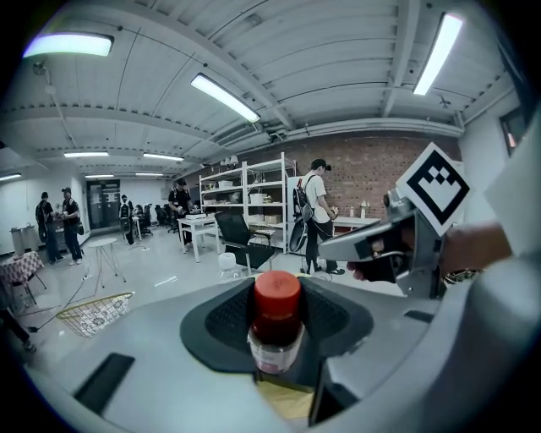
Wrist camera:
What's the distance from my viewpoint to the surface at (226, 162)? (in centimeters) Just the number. 304.9
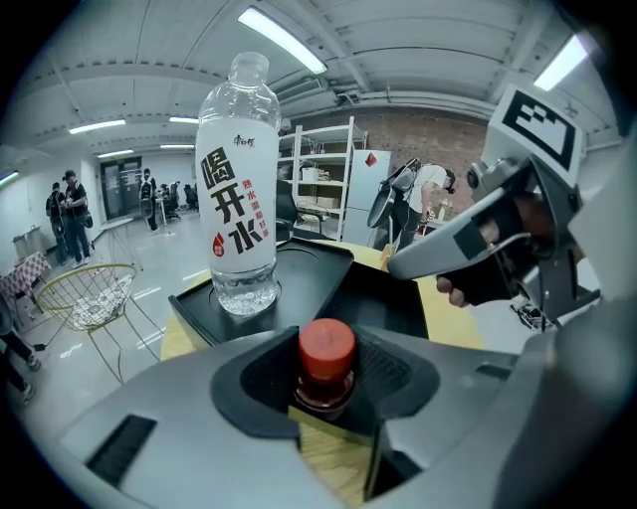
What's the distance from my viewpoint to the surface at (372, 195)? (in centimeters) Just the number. 193.6
